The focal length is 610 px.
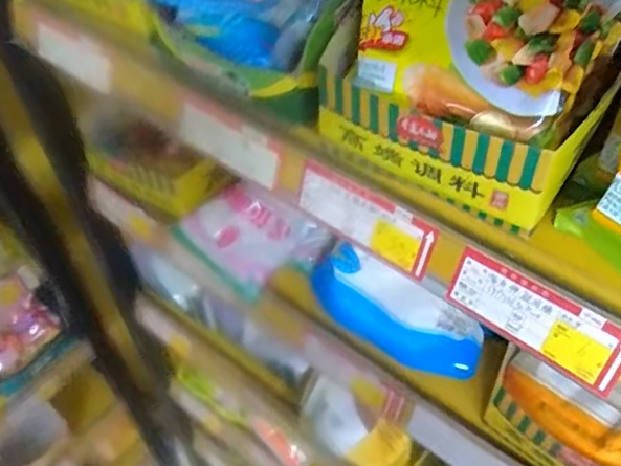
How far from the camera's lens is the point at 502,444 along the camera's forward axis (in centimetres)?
44.4

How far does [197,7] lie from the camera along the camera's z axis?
0.376 m

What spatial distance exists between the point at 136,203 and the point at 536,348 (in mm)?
416

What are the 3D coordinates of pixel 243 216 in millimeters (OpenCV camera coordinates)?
(-59, -15, 546)

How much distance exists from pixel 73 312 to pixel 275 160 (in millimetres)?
970

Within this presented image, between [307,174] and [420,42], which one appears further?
[307,174]

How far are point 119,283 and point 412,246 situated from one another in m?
0.979

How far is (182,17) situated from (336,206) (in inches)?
6.09

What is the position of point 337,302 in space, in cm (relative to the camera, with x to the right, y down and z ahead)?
(2.3, 5.7, 50.8)

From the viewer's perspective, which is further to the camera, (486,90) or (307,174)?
(307,174)

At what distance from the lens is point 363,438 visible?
61.2cm

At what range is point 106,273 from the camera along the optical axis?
3.940ft

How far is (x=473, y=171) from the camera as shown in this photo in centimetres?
30.1

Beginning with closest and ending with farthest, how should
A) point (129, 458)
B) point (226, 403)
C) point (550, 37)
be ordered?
point (550, 37) < point (226, 403) < point (129, 458)

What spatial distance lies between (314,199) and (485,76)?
0.423 ft

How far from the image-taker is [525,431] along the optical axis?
16.31 inches

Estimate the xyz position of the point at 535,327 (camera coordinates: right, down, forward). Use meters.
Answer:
(0.117, 0.049, 0.316)

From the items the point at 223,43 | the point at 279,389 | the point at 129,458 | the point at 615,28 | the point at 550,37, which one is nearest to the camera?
the point at 550,37

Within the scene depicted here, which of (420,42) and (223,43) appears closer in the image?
(420,42)

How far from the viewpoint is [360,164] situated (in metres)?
0.354

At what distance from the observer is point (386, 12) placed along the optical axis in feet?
1.031

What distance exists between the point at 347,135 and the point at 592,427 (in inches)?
9.75

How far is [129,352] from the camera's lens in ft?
4.426
